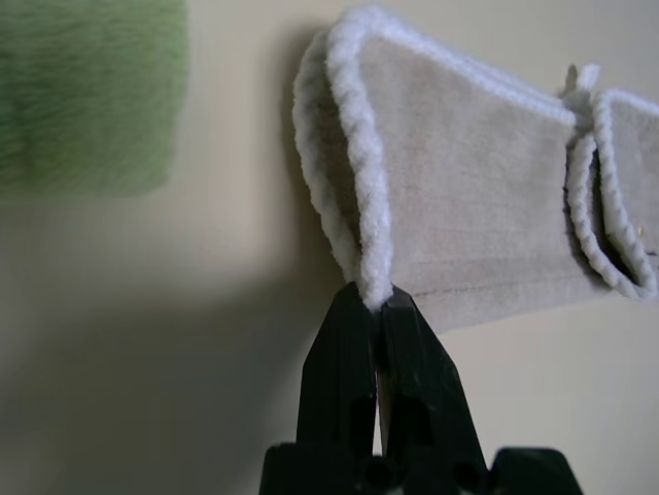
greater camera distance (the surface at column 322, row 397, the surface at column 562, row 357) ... the surface at column 562, row 357
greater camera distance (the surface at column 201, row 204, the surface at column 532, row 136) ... the surface at column 532, row 136
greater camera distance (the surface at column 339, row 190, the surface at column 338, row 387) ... the surface at column 339, row 190
